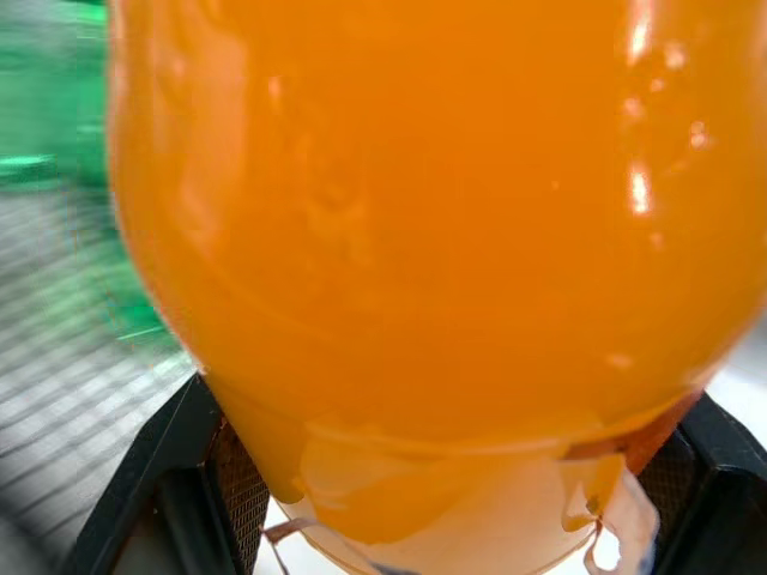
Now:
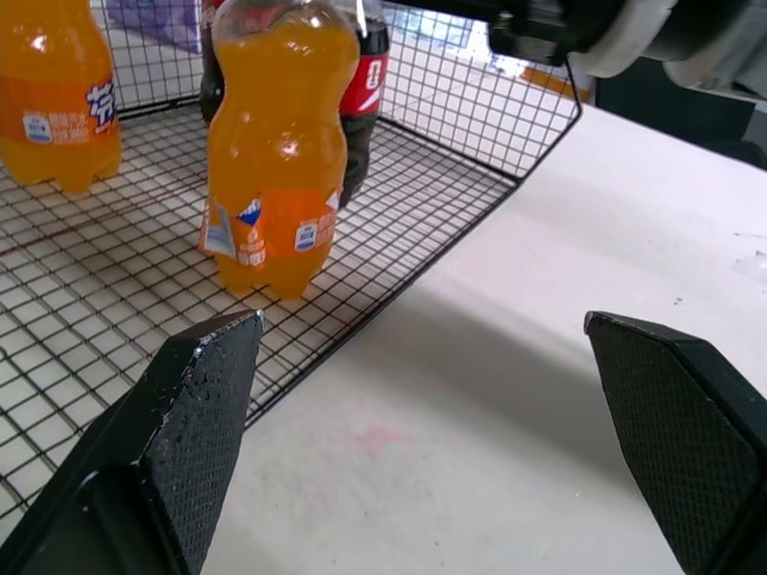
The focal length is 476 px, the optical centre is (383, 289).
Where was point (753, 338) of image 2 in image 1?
out of view
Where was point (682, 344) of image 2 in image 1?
on the gripper
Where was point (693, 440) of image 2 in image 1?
on the gripper
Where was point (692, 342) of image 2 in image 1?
on the gripper
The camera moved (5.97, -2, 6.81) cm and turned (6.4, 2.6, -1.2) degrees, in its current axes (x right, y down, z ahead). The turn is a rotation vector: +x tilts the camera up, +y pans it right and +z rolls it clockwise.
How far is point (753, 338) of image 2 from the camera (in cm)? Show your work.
In image 1: out of view, so can't triangulate
Estimated depth ≈ 29.7 cm
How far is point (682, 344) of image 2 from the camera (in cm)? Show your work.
In image 1: it moves with the camera, so can't triangulate
Estimated depth ≈ 7.4 cm
